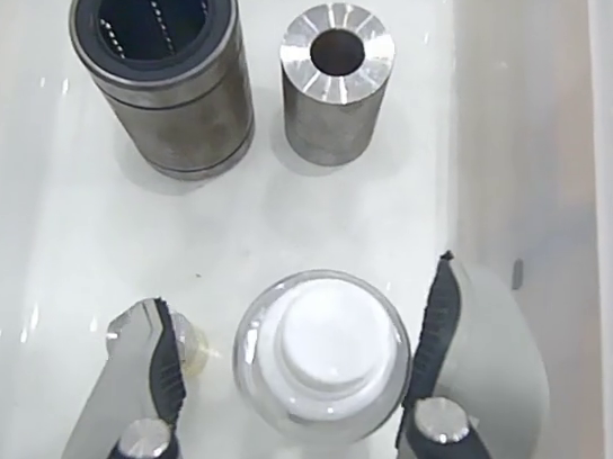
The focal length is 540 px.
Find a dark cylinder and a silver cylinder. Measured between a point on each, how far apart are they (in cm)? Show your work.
Dark cylinder: at (163, 68), depth ≈ 15.8 cm
Silver cylinder: at (336, 82), depth ≈ 17.7 cm
Difference across the image ≈ 5.2 cm
Depth difference = 17.7 − 15.8 = 1.9 cm
Distance = √(difference across the image² + depth difference²) = √(5.2² + 1.9²) = 5.5 cm
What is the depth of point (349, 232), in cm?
22.3
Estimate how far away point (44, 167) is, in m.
0.225
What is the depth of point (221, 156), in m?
0.210
